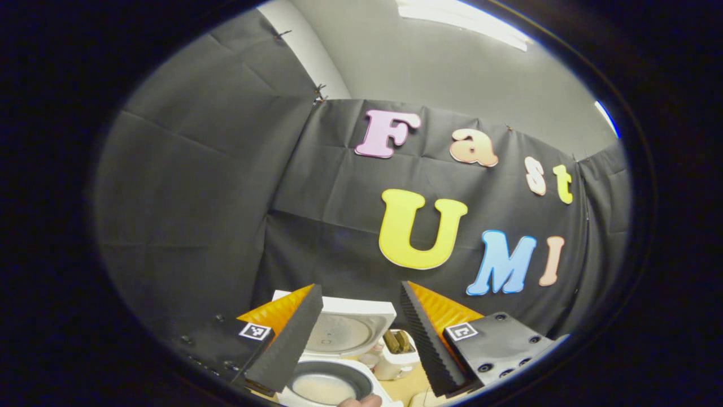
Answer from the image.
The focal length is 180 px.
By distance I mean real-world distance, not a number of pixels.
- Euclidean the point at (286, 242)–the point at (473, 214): 85.1 centimeters
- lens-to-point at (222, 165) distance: 53.2 centimeters
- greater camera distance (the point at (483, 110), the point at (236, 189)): The point at (483, 110)
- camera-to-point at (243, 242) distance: 68.0 centimeters
